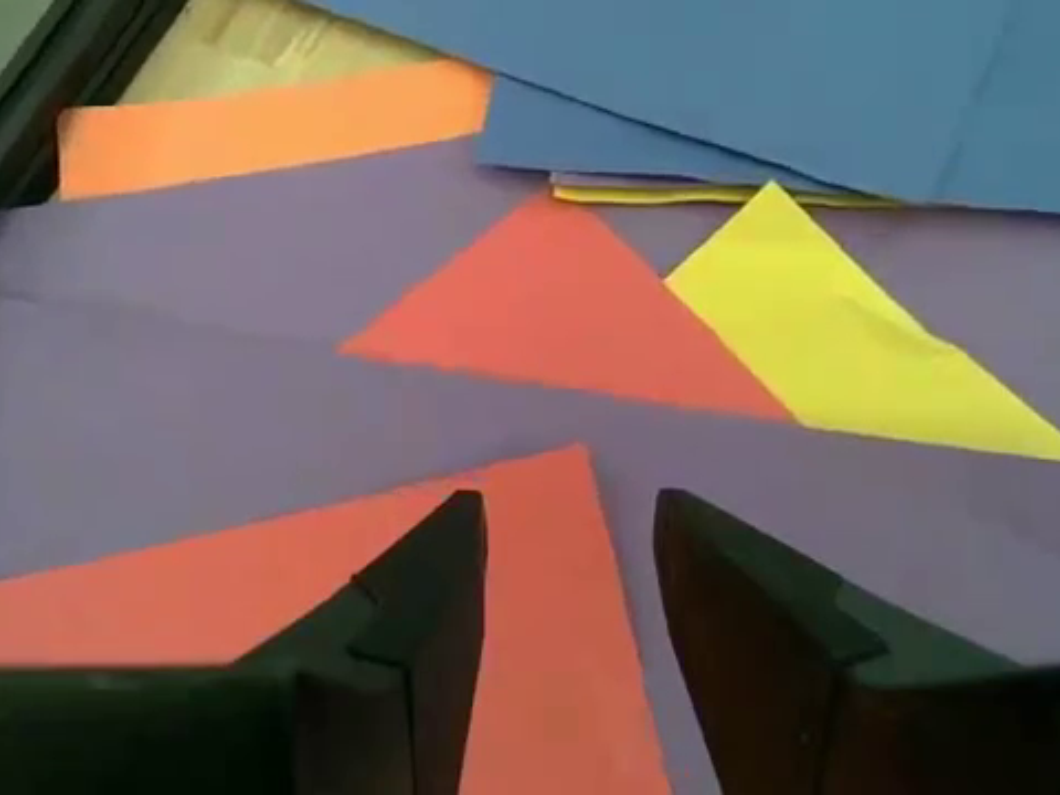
The Euclidean distance from the yellow sheet seen at 868,376 to the purple sheet seen at 113,429 measures 20cm.
From one end to the other, the orange sheet seen at 138,146 is roughly 14cm.
Looking at the orange sheet seen at 138,146 and the yellow sheet seen at 868,376, what sits nearer the lens is the yellow sheet.
